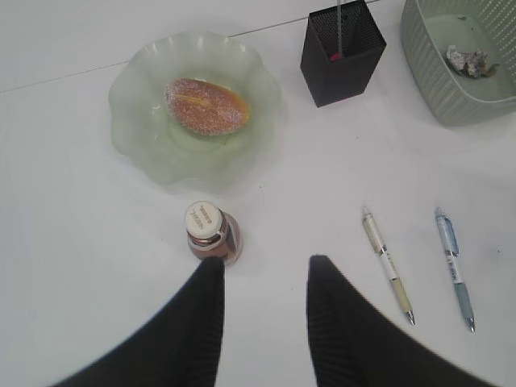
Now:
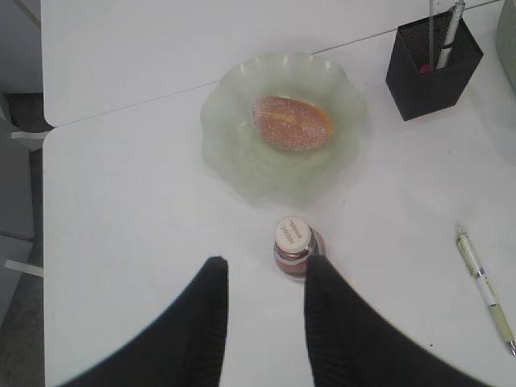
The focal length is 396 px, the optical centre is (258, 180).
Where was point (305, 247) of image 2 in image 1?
[217, 231]
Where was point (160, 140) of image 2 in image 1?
[63, 123]
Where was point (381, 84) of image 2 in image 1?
[296, 70]
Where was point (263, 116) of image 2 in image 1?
[177, 99]
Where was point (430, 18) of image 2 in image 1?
[338, 7]
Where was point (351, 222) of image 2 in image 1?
[266, 207]
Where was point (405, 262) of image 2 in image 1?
[316, 243]
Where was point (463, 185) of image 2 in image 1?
[369, 169]
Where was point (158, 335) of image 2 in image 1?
on the gripper
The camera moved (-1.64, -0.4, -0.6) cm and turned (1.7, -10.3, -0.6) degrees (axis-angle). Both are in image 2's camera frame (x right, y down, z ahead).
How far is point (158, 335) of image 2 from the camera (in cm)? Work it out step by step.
In image 1: it moves with the camera, so can't triangulate
Estimated depth ≈ 7.7 cm
